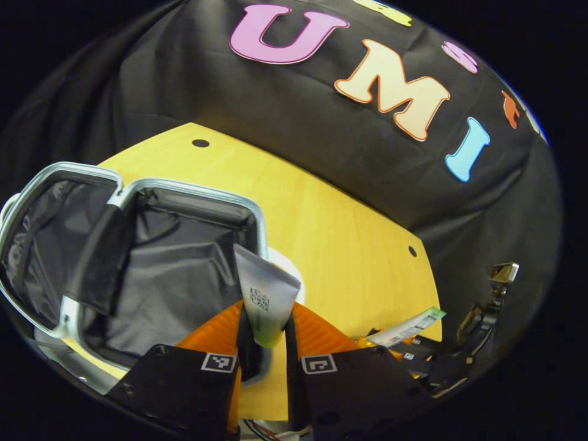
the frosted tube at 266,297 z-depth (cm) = 9.3
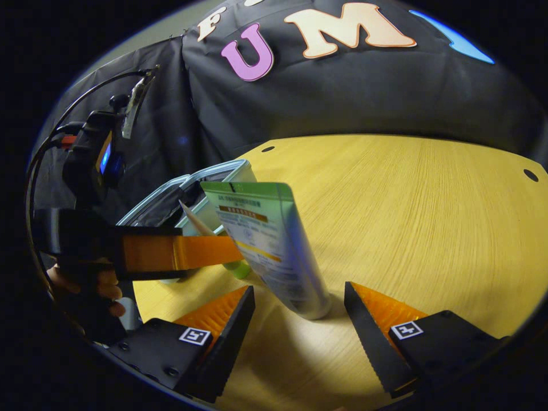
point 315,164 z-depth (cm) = 43.8
